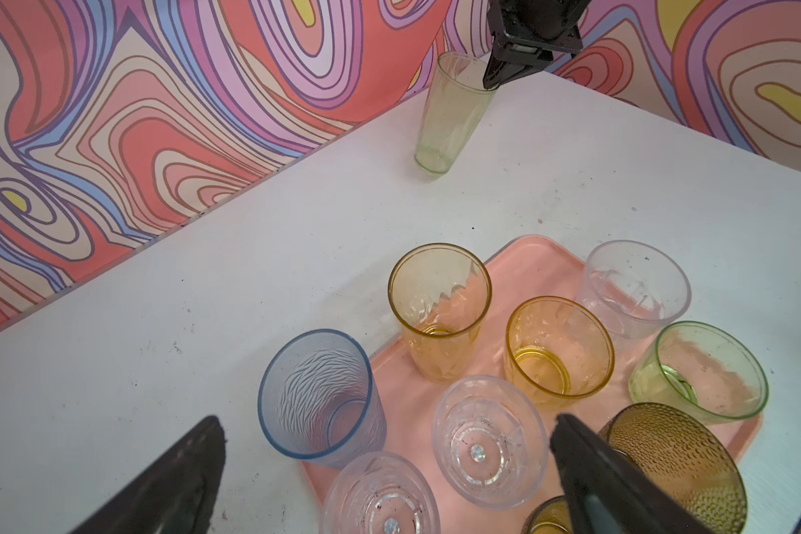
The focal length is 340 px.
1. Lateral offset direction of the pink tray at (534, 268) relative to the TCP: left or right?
Right.
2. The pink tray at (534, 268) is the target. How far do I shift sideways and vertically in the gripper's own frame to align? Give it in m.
Right: 0.186 m / down: 0.130 m.
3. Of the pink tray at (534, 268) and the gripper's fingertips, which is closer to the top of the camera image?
The pink tray at (534, 268).
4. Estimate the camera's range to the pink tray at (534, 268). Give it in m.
0.428 m.
